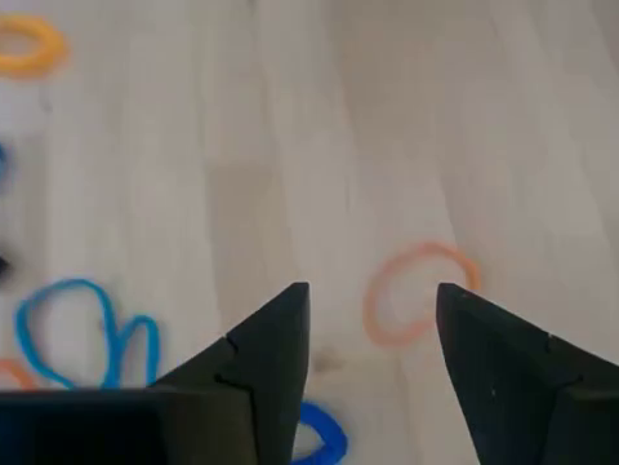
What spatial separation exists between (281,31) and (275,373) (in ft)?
0.884

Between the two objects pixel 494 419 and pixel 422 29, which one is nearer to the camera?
pixel 494 419

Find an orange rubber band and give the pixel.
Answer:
[417,293]

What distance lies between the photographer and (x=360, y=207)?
25.0cm

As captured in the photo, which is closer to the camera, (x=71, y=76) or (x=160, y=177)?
(x=160, y=177)

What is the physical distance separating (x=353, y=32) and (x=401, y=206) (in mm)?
127

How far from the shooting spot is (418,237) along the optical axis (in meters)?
0.244

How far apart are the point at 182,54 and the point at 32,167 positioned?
116 millimetres

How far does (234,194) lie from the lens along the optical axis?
0.256 meters

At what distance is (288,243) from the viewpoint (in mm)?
247

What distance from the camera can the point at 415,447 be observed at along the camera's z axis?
21.4cm

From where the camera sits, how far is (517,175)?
0.251 m

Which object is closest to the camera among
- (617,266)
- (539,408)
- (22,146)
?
(539,408)

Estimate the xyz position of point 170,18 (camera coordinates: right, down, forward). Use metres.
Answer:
(-0.094, -0.146, 0.292)

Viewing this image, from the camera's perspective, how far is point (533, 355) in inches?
2.59

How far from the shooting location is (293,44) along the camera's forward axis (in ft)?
0.927

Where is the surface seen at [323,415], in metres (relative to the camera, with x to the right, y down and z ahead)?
(0.007, 0.094, 0.216)
